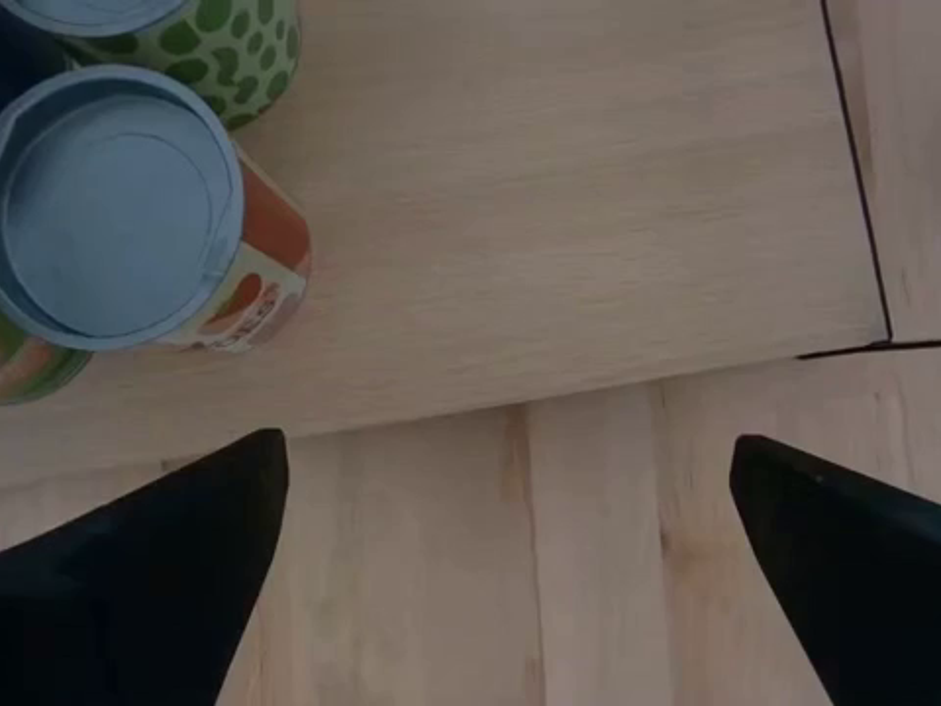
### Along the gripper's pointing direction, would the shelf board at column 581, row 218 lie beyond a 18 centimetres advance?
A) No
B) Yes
A) No

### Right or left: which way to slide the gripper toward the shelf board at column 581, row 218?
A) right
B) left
A) right

